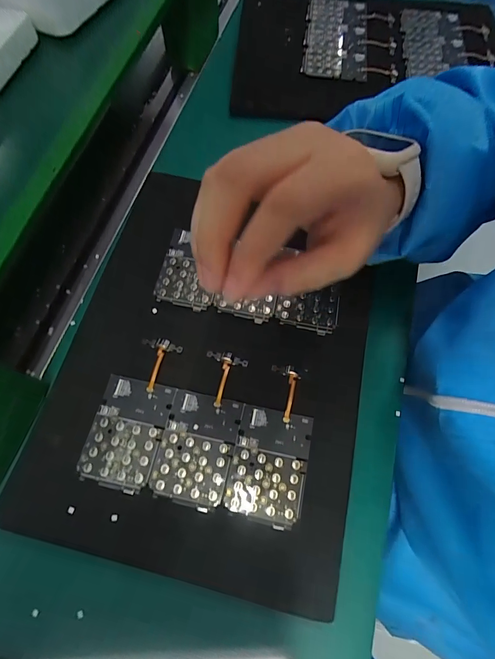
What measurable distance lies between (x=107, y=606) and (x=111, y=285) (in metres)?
0.55

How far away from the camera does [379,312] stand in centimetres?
31.6

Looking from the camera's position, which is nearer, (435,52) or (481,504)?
(481,504)

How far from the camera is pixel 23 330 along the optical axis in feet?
1.04

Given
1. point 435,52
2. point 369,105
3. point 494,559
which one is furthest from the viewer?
point 435,52

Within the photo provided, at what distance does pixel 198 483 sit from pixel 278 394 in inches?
3.54

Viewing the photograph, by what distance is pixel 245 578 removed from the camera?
0.832 ft

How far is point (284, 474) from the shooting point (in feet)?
0.86

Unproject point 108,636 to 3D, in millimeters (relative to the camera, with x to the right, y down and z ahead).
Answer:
(-92, 204, 233)

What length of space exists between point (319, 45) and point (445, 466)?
1.597 ft

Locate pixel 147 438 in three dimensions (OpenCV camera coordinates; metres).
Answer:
(-0.076, 0.083, 0.269)

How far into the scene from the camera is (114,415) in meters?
0.27

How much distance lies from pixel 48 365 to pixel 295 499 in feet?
0.75

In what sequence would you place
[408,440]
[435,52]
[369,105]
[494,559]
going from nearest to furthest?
1. [494,559]
2. [369,105]
3. [408,440]
4. [435,52]

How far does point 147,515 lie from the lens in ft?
0.92

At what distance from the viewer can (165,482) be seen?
0.845ft

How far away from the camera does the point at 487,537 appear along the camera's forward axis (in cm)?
19.6

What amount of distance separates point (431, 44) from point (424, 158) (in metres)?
0.35

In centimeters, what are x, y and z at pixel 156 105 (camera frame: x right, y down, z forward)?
(-10.8, -26.7, 41.9)

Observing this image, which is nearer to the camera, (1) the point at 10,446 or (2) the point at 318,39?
(1) the point at 10,446

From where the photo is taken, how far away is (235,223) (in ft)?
0.45

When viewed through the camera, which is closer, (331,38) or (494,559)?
(494,559)

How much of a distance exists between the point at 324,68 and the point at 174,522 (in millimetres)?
509
